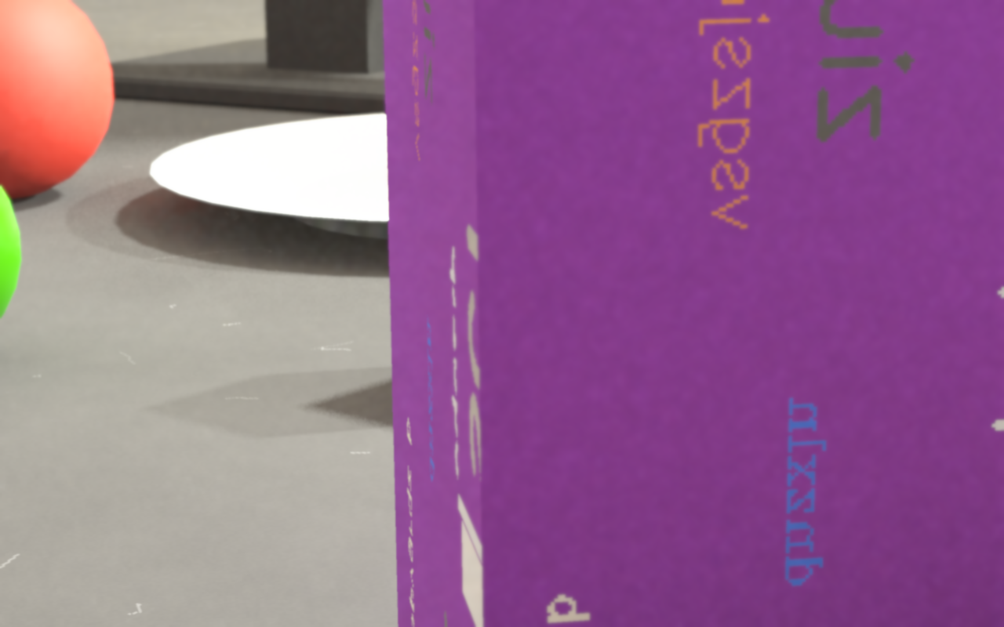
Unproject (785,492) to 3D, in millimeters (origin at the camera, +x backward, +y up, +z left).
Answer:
(-231, -20, -31)

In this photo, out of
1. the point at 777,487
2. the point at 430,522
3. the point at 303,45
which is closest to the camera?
the point at 777,487

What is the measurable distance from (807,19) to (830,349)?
3.6cm

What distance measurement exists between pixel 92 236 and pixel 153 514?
0.868ft

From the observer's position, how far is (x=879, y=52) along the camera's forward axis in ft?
0.725

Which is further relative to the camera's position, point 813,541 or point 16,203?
point 16,203

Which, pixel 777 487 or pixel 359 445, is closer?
pixel 777 487

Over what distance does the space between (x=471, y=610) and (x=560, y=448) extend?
0.025 meters

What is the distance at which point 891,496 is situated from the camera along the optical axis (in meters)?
0.233

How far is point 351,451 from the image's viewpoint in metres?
0.421

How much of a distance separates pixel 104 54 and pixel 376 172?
99mm

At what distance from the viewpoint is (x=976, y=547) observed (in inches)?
9.31

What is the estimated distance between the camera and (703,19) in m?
0.217

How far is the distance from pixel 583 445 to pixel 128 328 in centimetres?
31.3

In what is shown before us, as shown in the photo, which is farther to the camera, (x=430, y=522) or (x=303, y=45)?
(x=303, y=45)

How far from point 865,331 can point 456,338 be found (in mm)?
46

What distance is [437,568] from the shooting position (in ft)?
0.885

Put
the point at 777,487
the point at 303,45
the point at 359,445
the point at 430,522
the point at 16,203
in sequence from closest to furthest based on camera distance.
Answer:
the point at 777,487 < the point at 430,522 < the point at 359,445 < the point at 16,203 < the point at 303,45

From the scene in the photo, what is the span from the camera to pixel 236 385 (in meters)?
0.469

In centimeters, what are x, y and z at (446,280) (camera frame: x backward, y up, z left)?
(-24.6, 0.4, 0.6)

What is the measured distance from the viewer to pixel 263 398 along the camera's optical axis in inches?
18.06

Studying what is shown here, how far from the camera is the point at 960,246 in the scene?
0.228 metres

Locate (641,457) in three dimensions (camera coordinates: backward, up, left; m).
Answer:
(-0.227, -0.016, -0.015)
